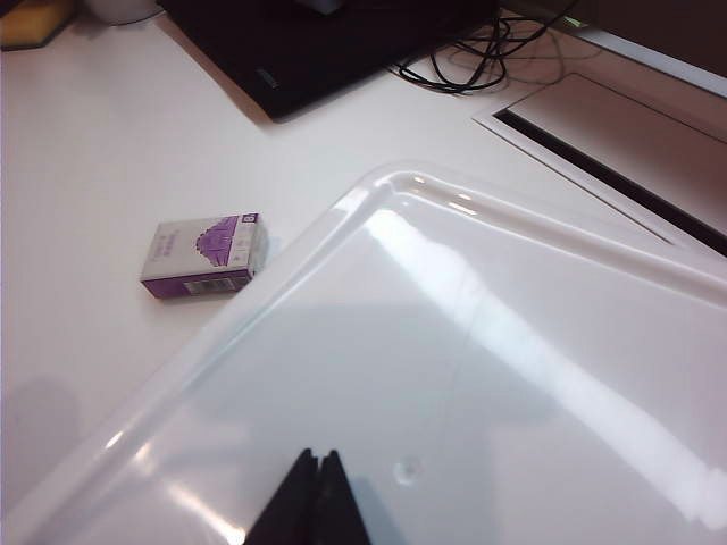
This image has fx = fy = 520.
How far must the jaws travel forward to reach the level of the purple-and-white box @ (212, 254)?
=> 0.235 meters
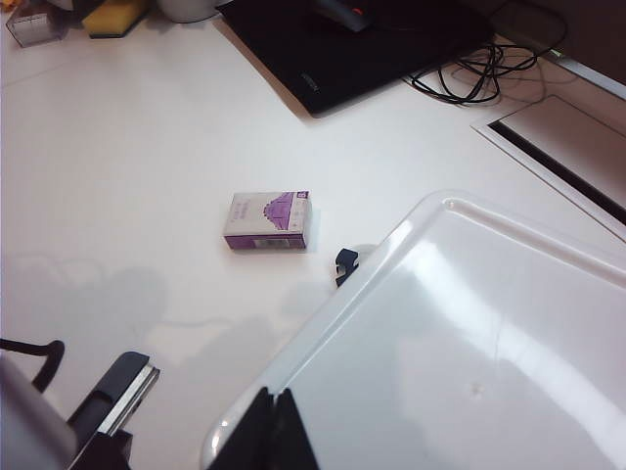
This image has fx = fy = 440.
How far must the jaws travel forward to reach the level of the purple-and-white box @ (264, 219)?
=> 0.289 meters
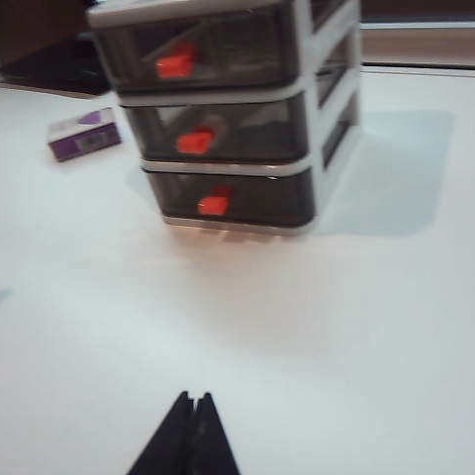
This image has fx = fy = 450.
How far must the jaws travel forward to reach the level of the purple-and-white box @ (73, 138)?
=> 0.404 meters
